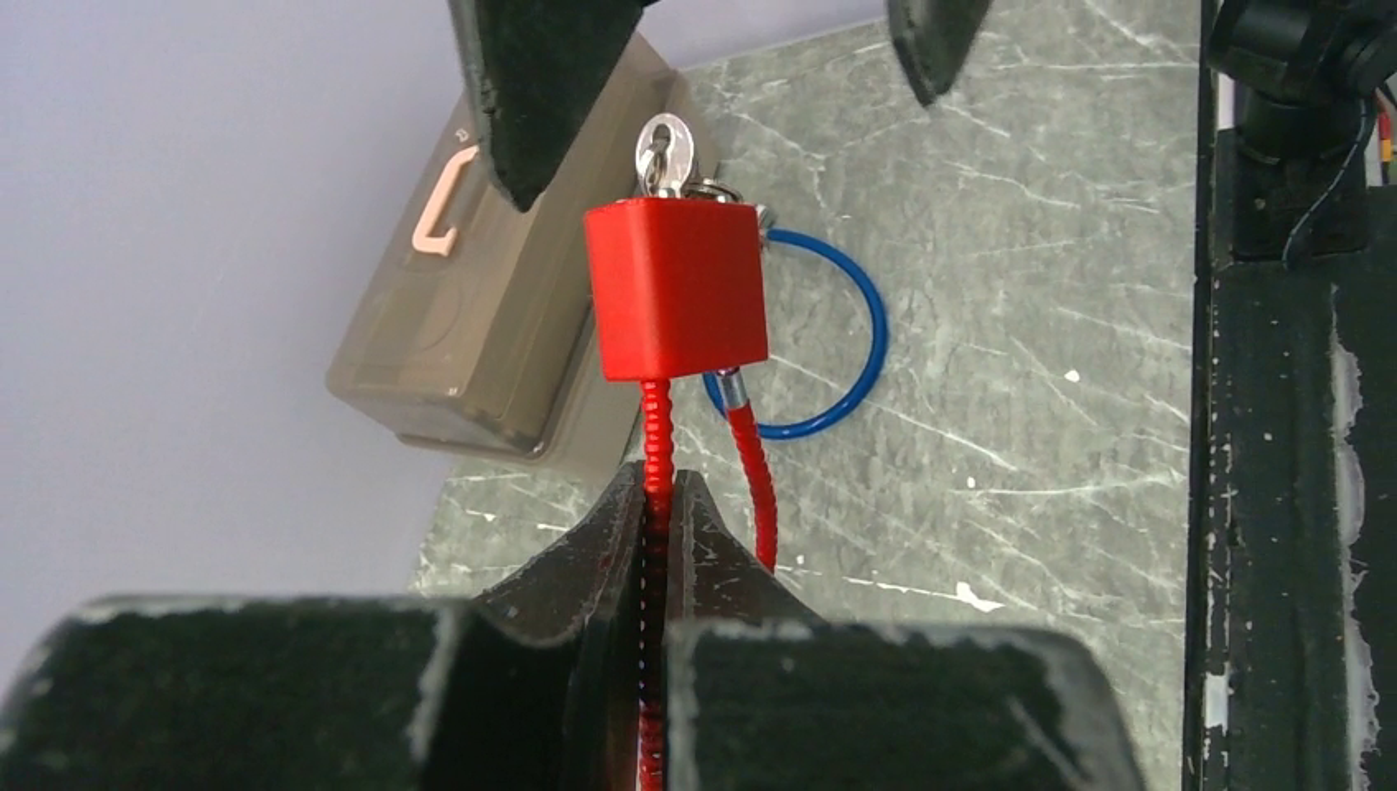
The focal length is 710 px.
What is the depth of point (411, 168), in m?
0.77
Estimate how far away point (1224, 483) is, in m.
0.44
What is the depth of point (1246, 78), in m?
0.44
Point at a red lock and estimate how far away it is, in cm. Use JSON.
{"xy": [671, 246], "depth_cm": 11.9}
